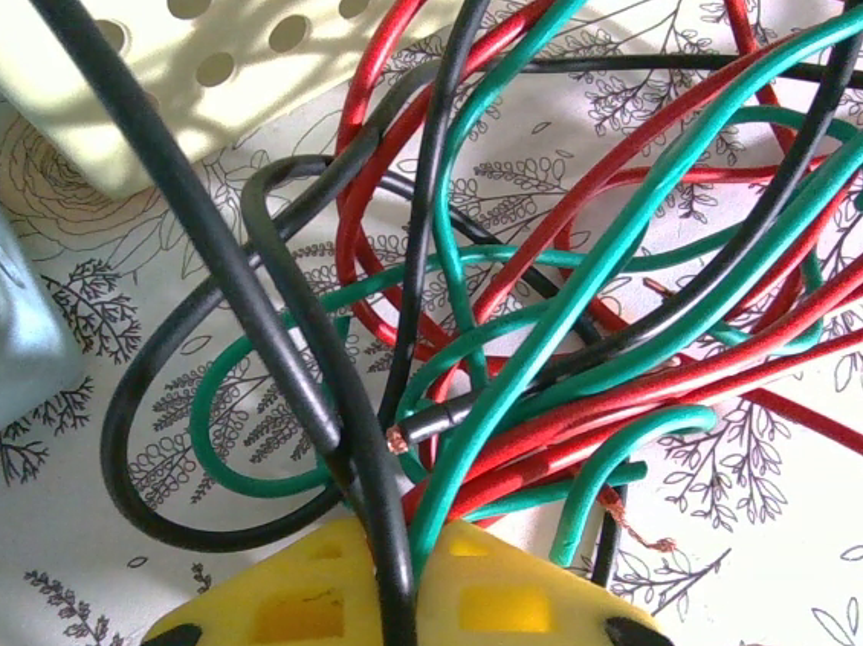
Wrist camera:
- Alignment to the pale yellow basket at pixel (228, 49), two components please: lateral and vertical.
A) right by 3 centimeters, down by 7 centimeters B) left by 3 centimeters, down by 7 centimeters C) left by 3 centimeters, up by 7 centimeters D) right by 3 centimeters, up by 7 centimeters
- C)
- Depth estimate for the pale yellow basket, please.
A) 34 centimeters B) 18 centimeters C) 63 centimeters D) 10 centimeters
- D)
